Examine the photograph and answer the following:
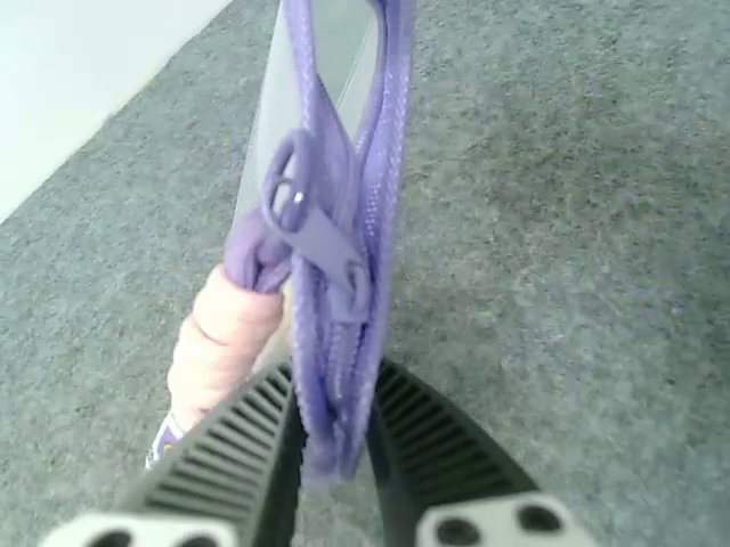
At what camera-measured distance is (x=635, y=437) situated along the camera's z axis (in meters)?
0.21

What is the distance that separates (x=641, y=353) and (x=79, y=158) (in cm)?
44.9

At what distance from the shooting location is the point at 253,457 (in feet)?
0.30

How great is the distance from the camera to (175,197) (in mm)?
382

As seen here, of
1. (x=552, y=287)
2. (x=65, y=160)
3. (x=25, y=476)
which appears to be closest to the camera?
(x=552, y=287)

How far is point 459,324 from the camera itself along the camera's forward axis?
262mm

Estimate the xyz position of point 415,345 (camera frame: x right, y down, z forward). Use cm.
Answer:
(2.7, 3.7, 26.3)

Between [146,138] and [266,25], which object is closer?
[146,138]

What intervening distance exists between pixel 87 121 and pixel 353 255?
0.46 m

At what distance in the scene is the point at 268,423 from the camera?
99mm

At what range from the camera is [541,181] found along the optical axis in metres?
0.29

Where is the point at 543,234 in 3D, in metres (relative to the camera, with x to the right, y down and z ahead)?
(0.097, -0.021, 0.275)

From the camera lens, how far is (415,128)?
0.35 metres

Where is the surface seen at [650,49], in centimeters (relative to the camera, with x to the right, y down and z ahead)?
(18.0, -14.0, 32.2)

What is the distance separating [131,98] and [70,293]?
0.686ft

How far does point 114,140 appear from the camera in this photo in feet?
1.46

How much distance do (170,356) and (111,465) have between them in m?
0.07

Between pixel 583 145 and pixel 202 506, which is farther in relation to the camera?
pixel 583 145

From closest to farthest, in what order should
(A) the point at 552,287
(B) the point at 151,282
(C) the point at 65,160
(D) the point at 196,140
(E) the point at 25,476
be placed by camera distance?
1. (A) the point at 552,287
2. (E) the point at 25,476
3. (B) the point at 151,282
4. (D) the point at 196,140
5. (C) the point at 65,160

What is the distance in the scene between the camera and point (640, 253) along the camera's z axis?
0.833 ft

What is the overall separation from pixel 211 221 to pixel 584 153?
24.1cm

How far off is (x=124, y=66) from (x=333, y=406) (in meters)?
0.47

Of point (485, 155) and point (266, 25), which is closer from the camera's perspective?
point (485, 155)
